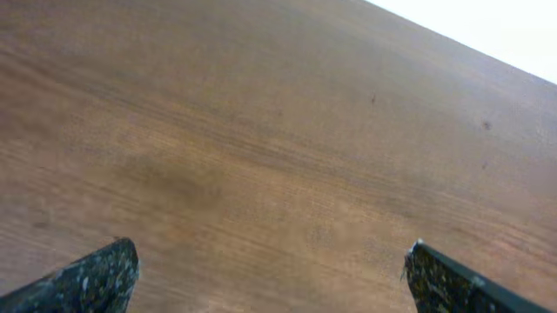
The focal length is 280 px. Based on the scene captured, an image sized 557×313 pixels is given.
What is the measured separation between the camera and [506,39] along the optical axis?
0.50m

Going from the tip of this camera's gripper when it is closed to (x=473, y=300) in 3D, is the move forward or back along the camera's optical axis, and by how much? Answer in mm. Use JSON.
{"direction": "back", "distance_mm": 27}

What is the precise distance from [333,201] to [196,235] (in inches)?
4.14

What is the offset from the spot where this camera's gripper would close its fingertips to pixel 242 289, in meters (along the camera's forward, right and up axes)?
(0.067, -0.020, -0.043)

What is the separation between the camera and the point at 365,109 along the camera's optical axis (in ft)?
1.00

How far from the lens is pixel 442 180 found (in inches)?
10.79

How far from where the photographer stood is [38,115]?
186mm

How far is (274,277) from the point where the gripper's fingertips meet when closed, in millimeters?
86

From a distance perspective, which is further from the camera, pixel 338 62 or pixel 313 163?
pixel 338 62

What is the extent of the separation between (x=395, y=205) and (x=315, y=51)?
207 millimetres

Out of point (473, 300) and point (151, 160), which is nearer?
point (473, 300)

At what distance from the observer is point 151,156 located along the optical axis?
19.4 cm

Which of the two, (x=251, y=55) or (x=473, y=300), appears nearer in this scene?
(x=473, y=300)

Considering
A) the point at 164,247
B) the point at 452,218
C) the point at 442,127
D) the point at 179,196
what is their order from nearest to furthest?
the point at 164,247 < the point at 179,196 < the point at 452,218 < the point at 442,127

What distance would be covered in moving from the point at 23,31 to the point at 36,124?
101 millimetres

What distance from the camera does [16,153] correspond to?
0.17m

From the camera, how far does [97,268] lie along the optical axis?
0.07m

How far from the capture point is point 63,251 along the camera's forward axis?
14.6 cm

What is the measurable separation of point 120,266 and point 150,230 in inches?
3.43

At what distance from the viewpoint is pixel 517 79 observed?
50.1 centimetres

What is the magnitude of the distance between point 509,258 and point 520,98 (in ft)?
1.12

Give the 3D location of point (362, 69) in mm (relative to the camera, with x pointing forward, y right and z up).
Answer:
(354, 104, 111)

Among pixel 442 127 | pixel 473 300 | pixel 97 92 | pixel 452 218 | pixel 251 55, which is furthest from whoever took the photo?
pixel 442 127

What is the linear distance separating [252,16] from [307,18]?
8.7 cm

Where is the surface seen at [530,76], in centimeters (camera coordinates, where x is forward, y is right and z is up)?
(53.5, 48.0, 15.5)

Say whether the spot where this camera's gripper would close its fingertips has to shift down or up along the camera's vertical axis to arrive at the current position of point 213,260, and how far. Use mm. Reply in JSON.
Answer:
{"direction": "down", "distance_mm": 28}

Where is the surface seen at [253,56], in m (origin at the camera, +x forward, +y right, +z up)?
(0.299, -0.027, 0.106)
